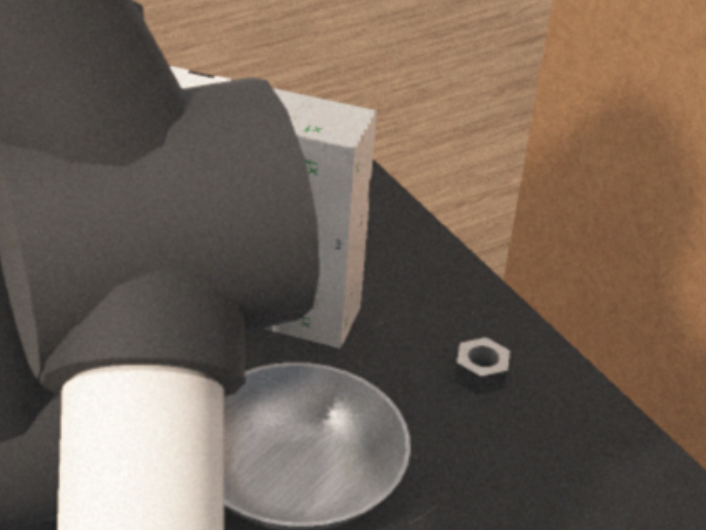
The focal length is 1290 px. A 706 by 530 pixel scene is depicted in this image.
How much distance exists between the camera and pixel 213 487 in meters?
0.502

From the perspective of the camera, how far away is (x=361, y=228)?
3.257 feet

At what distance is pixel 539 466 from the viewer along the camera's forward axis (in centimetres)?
93.9

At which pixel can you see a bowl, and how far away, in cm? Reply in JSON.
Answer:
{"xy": [309, 447], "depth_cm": 93.4}

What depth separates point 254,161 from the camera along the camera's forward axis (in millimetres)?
515

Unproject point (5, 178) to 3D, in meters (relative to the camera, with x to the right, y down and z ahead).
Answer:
(-0.131, -0.033, 0.488)

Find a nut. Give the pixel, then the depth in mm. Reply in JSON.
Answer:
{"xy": [477, 358], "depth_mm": 1015}

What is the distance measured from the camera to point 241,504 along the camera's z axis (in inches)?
34.66

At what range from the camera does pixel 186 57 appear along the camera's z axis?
8.583ft

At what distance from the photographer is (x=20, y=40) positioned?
48.0cm

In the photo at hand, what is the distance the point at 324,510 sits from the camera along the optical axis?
888 mm
